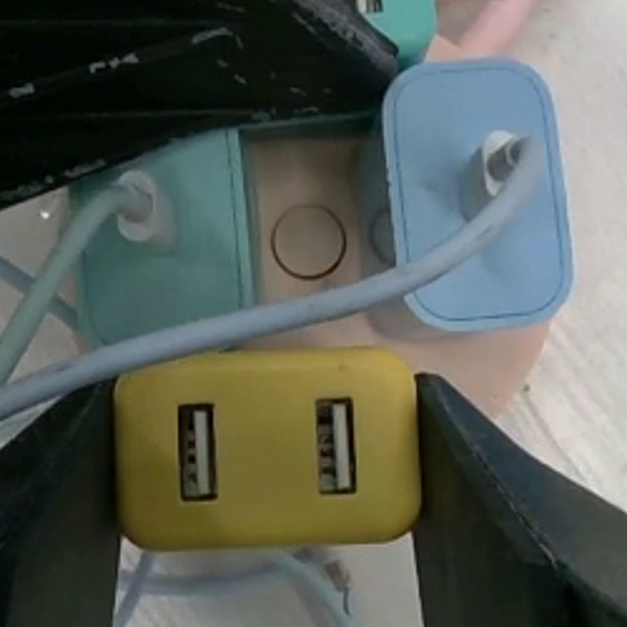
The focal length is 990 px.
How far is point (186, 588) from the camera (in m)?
0.22
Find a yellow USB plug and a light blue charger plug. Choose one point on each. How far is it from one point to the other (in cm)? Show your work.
Yellow USB plug: pixel (244, 450), depth ≈ 12.8 cm
Light blue charger plug: pixel (445, 106), depth ≈ 15.3 cm
Difference across the image ≈ 5.7 cm
Depth difference = 15.3 - 12.8 = 2.5 cm
Total distance = √(difference across the image² + depth difference²) = √(5.7² + 2.5²) = 6.2 cm
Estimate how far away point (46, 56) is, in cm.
11.8
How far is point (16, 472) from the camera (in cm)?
10.2
